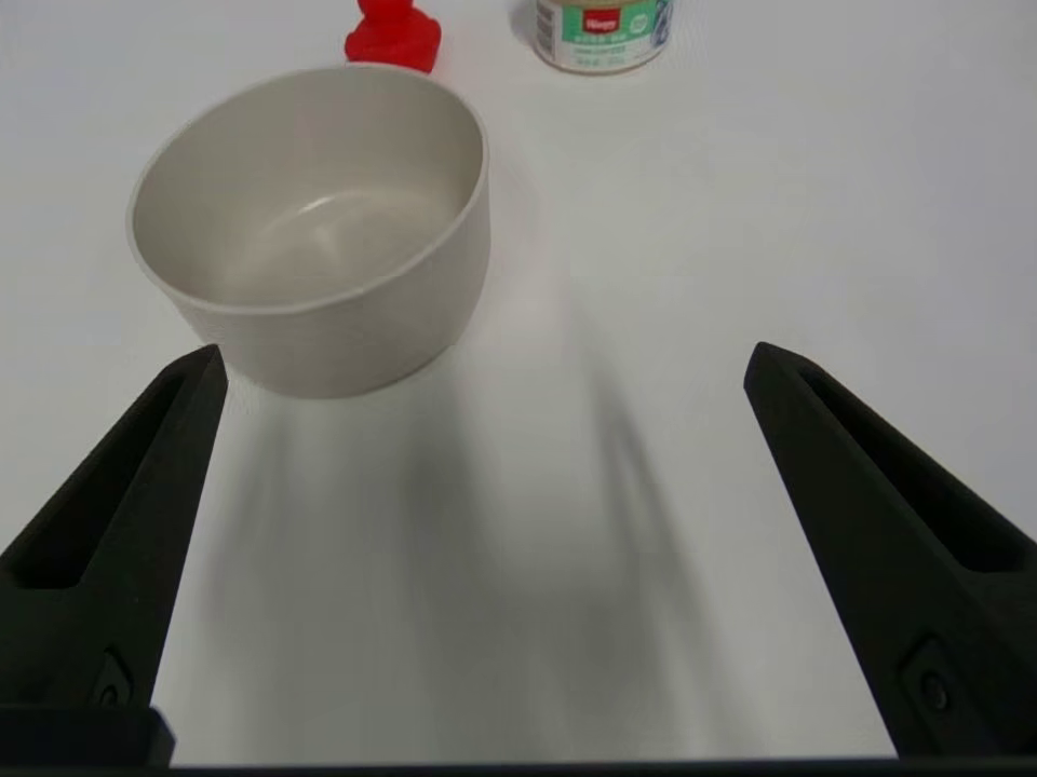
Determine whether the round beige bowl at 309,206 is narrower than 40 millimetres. no
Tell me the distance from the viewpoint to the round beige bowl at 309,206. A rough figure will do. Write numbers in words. two hundred seventy-six millimetres
